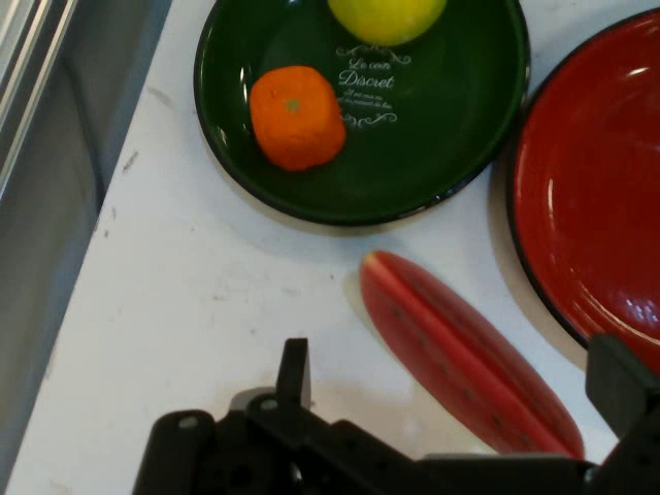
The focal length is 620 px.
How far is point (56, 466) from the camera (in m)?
0.418
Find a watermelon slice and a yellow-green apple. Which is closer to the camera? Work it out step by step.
Watermelon slice: at (465, 361), depth ~ 32.6 cm
Yellow-green apple: at (386, 15), depth ~ 39.3 cm
Depths: 32.6 < 39.3
Answer: watermelon slice
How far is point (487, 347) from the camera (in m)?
0.339
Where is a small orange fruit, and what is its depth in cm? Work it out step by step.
Location: (297, 117)
Endpoints: (280, 68), (312, 167)
Apparent size = sqrt((312 - 280)**2 + (167 - 68)**2) = 104 px
Real size ~ 6.7 cm
Depth = focal length * real size / apparent size = 620 * 6.7 / 104 = 39.9 cm
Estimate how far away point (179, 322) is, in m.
0.427
